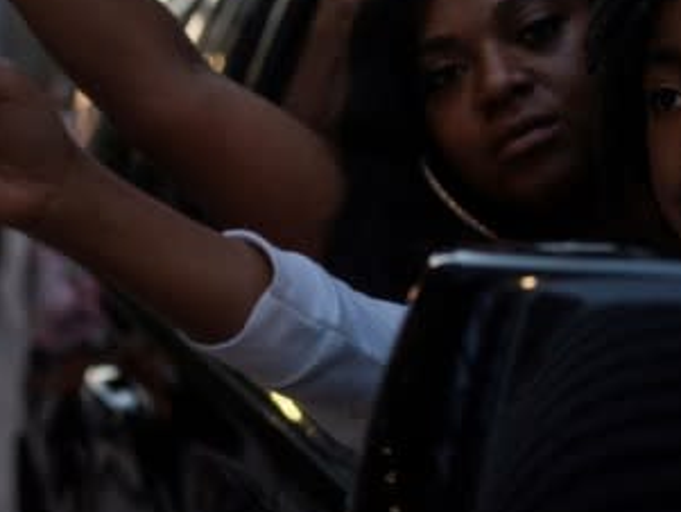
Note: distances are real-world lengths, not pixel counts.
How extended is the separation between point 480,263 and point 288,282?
613 millimetres

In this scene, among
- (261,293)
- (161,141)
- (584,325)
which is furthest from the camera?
(161,141)

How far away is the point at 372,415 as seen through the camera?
1.12 metres

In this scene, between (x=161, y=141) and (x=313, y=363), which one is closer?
(x=313, y=363)

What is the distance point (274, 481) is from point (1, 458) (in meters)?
8.13

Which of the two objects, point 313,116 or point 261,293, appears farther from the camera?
point 313,116

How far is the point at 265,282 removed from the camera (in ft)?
5.37

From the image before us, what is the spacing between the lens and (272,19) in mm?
3285

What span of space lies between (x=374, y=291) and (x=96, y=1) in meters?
0.44

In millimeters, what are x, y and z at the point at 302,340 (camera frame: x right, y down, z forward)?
(-33, 72, 1659)

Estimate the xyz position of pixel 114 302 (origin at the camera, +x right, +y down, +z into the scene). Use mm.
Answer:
(-415, 85, 3577)

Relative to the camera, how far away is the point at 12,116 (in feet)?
4.80

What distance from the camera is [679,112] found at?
5.39 feet

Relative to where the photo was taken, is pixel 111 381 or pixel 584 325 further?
pixel 111 381

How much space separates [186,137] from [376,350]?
1.76ft

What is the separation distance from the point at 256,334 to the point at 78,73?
24.1 inches

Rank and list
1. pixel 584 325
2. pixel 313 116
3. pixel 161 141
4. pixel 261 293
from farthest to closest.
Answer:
pixel 313 116 → pixel 161 141 → pixel 261 293 → pixel 584 325

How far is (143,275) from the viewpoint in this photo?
156 cm

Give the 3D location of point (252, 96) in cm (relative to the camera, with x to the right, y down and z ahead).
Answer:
(-10, -19, 228)

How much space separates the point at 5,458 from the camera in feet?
32.9

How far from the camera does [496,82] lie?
2193mm

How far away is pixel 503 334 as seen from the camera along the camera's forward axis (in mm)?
1029

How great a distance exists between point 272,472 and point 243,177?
336 mm
